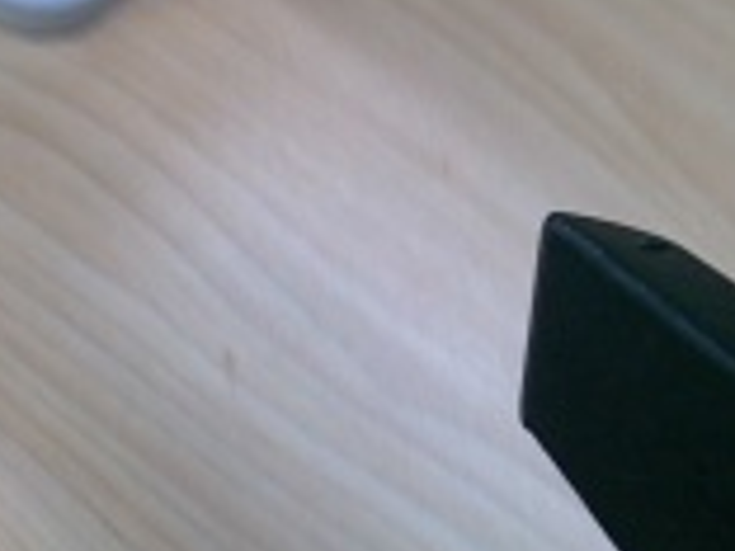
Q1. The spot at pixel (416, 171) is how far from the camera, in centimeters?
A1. 27.7 cm

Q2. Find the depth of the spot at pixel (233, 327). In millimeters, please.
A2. 248 mm

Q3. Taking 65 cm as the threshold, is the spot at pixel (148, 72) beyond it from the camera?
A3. No

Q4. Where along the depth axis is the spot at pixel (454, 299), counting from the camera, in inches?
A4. 10.5 in

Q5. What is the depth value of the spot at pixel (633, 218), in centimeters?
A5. 28.7 cm

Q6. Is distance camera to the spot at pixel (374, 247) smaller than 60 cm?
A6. Yes

